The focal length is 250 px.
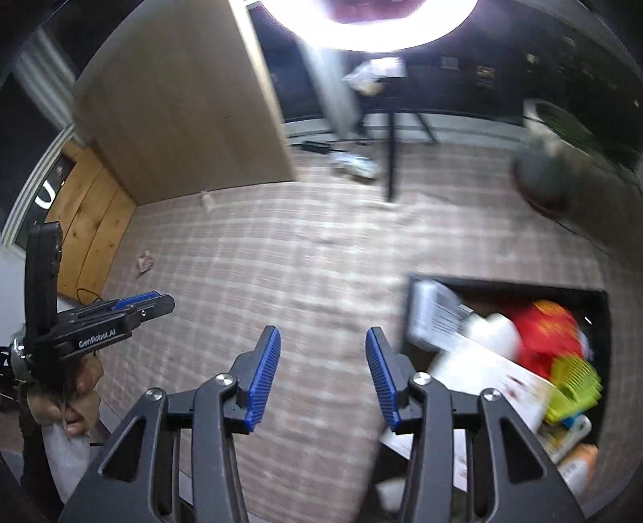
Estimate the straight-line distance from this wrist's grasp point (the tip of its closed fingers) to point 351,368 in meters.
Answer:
0.17

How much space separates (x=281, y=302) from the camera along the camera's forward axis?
339 mm

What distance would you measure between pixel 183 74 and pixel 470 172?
50.6 cm

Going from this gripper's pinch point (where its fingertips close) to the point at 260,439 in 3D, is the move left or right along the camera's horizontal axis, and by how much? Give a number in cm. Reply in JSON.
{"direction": "left", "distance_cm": 8.2}

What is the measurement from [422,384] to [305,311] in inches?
10.13

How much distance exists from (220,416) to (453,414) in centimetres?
7.3

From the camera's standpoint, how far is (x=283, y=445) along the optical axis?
0.836 ft

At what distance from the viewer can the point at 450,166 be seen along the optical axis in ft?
1.17

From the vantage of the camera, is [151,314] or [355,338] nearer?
[151,314]

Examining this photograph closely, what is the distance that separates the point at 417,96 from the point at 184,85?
0.41 metres

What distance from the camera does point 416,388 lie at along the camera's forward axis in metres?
0.07

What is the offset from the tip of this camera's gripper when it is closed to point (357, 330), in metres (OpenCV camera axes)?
(0.043, 0.041, 0.166)

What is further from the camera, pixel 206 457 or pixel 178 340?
pixel 178 340

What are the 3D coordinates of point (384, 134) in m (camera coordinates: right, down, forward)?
(0.120, -0.254, 0.420)

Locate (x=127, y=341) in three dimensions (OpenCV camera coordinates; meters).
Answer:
(-0.423, 0.163, 0.400)

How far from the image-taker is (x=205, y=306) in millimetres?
374

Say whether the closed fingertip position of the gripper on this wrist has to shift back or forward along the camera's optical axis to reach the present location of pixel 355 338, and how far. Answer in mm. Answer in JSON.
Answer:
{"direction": "forward", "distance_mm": 162}

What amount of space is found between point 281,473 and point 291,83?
638mm

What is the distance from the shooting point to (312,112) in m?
0.45

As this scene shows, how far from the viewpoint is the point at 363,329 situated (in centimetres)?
29.3

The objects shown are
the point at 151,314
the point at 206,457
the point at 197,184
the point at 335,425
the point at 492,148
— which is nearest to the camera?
the point at 206,457

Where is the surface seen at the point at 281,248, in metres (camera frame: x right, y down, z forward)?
(-0.061, -0.028, 0.377)

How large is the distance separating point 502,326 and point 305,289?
0.827ft

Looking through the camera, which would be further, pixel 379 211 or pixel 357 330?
pixel 379 211

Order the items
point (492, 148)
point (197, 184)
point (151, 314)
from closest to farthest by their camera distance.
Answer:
point (151, 314)
point (492, 148)
point (197, 184)

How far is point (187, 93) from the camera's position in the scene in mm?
297

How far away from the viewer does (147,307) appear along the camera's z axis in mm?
206
